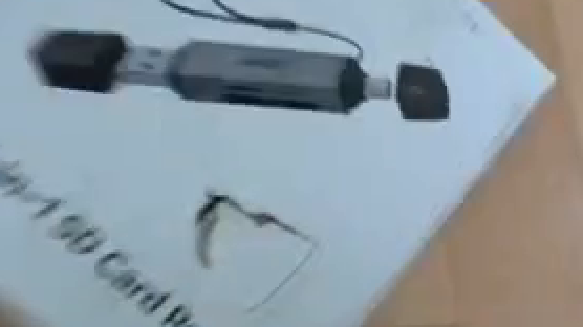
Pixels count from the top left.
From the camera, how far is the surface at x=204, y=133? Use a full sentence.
From where the picture was taken, the surface at x=204, y=133 is about 131 millimetres away.
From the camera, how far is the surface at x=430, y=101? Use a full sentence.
From where the picture was taken, the surface at x=430, y=101 is about 149 millimetres away.
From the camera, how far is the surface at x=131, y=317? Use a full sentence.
From where the picture was taken, the surface at x=131, y=317 is about 116 millimetres away.
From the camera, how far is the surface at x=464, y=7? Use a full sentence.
From where the picture was taken, the surface at x=464, y=7 is about 161 millimetres away.
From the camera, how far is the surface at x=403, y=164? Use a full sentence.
From where the picture was taken, the surface at x=403, y=164 is about 141 millimetres away.
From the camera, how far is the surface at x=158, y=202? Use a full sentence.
From where the picture was taken, the surface at x=158, y=202 is about 124 millimetres away.
